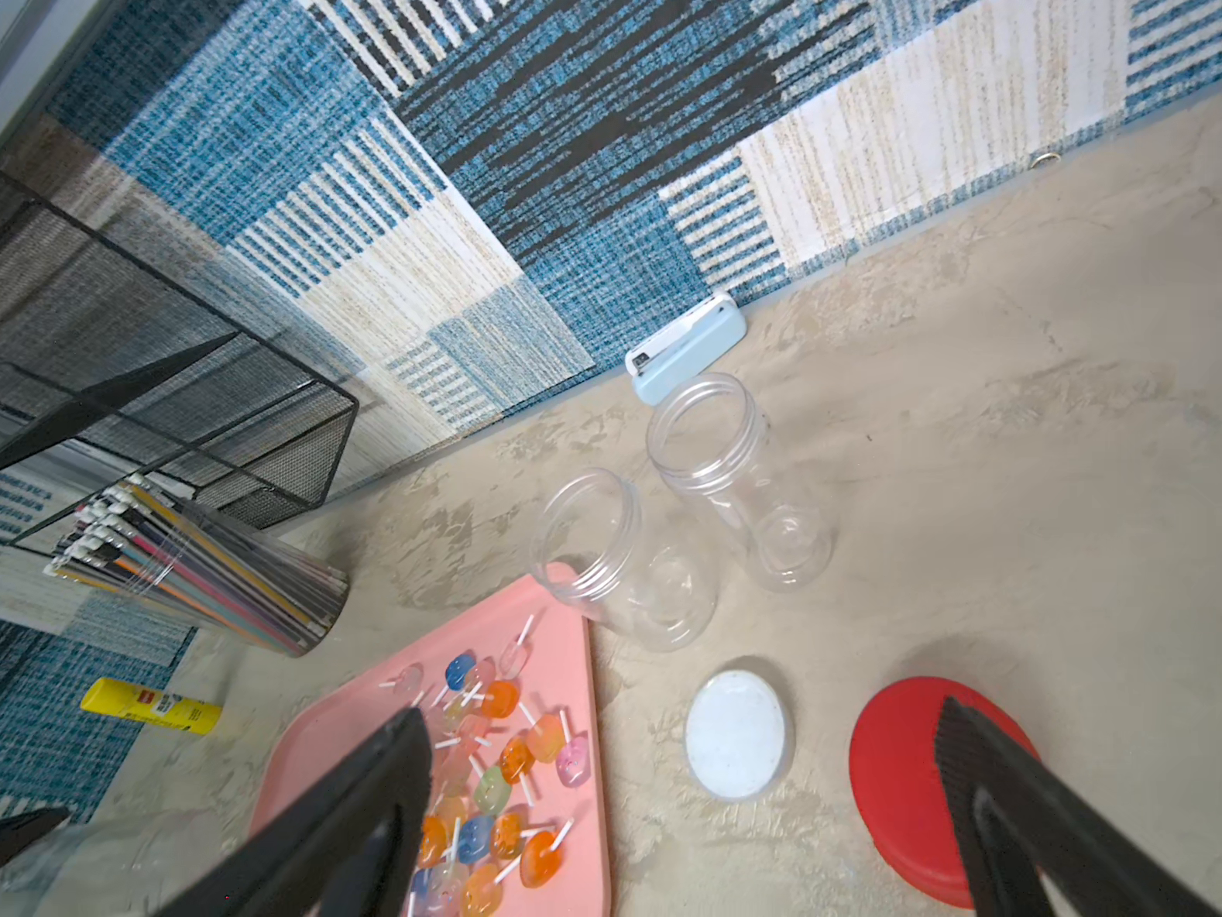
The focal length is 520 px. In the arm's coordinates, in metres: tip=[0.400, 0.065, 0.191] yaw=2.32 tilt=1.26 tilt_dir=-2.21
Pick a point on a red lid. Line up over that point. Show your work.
Red lid: pixel (909, 783)
Where the gripper would land: (884, 859)
Error right in the image ≈ 0.016 m
Error up in the image ≈ 0.021 m
Image right, in the arm's axes = (cos(yaw), sin(yaw)) = (cos(2.32), sin(2.32)) = (-0.681, 0.732)
Image up, in the arm's axes = (-sin(yaw), cos(yaw)) = (-0.732, -0.681)
Move = error right × image right + error up × image up = 0.016 × (-0.681, 0.732) + 0.021 × (-0.732, -0.681) = (-0.026, -0.003) m
Goal = tip + move = (0.400, 0.065) + (-0.026, -0.003) = (0.374, 0.062) m
Distance to move = √((-0.026)² + (-0.003)²) = 0.026 m
Already lined up (within 0.02 m)? 0.026 ≥ 0.02, so no
